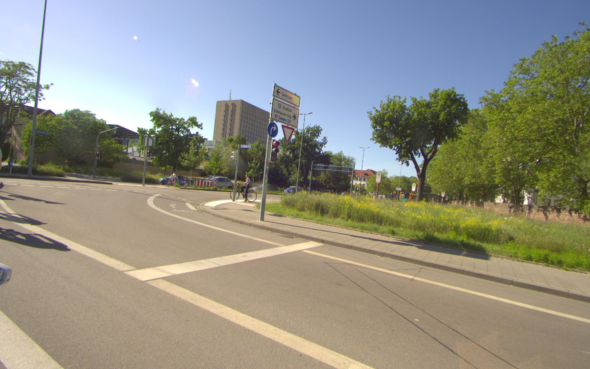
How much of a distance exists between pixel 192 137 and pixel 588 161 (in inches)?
2082

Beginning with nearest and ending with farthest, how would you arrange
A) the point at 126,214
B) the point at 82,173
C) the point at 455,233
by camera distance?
the point at 126,214 → the point at 455,233 → the point at 82,173

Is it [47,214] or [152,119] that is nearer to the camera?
[47,214]

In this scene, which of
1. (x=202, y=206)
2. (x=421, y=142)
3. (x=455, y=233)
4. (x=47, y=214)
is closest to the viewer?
(x=47, y=214)

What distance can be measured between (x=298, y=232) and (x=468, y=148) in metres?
36.8

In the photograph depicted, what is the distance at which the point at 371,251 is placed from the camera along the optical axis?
8.86 metres

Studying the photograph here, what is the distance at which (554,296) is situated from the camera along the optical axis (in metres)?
6.56

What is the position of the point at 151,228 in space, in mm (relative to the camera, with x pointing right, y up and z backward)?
(-4057, -959, -8489)

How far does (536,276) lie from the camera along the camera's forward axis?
25.4 ft

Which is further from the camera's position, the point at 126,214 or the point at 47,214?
the point at 126,214

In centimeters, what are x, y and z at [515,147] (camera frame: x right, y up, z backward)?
(2560, 507, -3539)

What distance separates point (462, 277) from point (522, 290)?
117cm

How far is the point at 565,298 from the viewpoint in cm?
653

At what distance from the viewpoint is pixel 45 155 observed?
1812 inches

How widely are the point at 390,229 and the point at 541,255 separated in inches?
181

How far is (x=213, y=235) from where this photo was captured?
8.68 metres

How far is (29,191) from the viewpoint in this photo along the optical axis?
13121 mm

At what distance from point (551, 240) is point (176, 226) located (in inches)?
496

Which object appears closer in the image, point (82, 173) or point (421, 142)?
point (421, 142)

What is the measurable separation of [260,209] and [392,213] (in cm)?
667

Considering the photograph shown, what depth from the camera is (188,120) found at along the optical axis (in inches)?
2197

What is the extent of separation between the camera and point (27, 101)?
51.6m

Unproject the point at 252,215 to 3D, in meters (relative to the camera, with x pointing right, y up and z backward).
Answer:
(-1.96, -0.99, -13.59)
